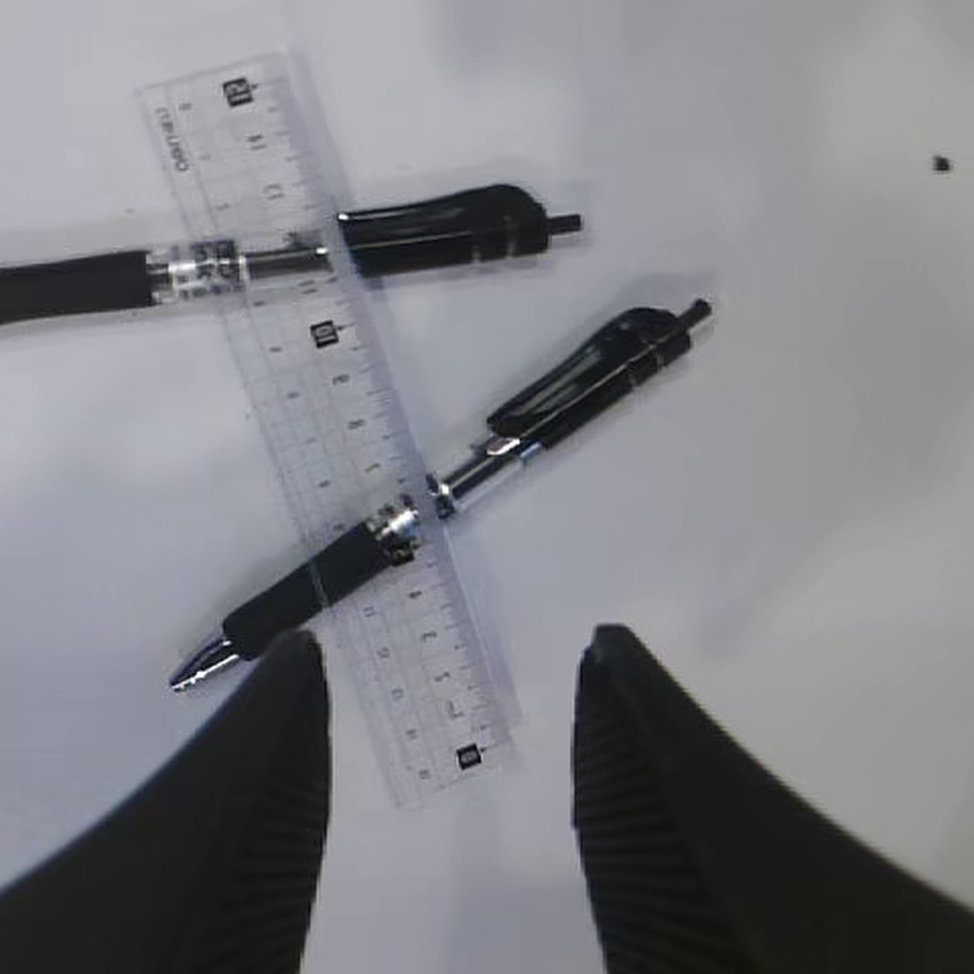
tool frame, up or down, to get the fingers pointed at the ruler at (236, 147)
Up
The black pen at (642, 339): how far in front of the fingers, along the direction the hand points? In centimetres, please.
Around 11.4 cm
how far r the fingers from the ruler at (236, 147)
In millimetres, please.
Around 129 mm
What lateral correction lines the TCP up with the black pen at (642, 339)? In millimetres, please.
46 mm to the right
